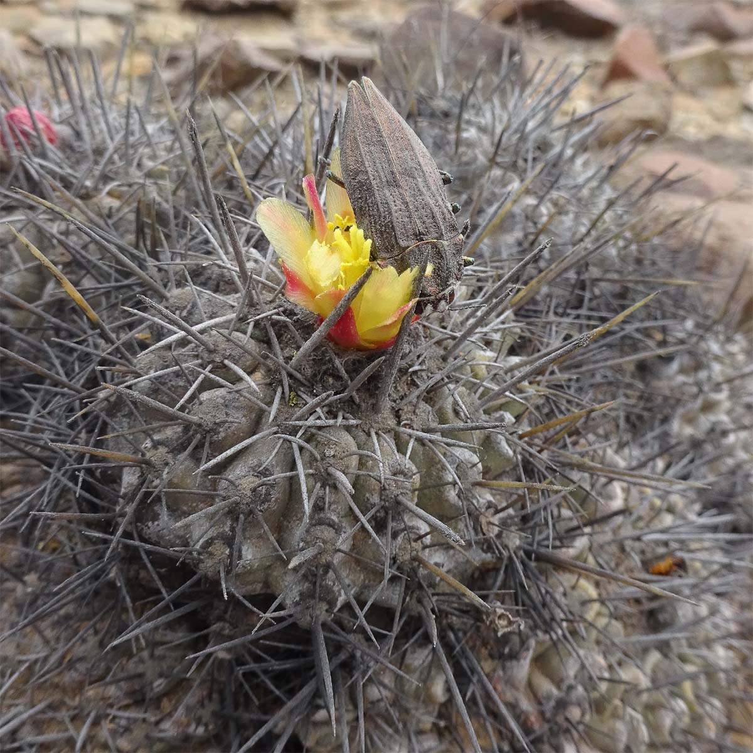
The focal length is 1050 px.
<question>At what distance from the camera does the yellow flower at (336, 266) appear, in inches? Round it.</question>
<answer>Around 4 inches.</answer>
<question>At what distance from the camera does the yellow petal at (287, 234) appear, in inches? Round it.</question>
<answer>Around 5 inches.</answer>
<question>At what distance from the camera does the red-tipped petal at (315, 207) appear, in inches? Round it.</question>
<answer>Around 5 inches.</answer>
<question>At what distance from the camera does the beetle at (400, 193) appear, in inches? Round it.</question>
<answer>Around 4 inches.</answer>
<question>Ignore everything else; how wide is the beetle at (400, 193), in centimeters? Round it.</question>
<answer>Around 1 centimeter.</answer>
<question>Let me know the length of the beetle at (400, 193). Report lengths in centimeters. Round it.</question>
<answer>Around 3 centimeters.</answer>
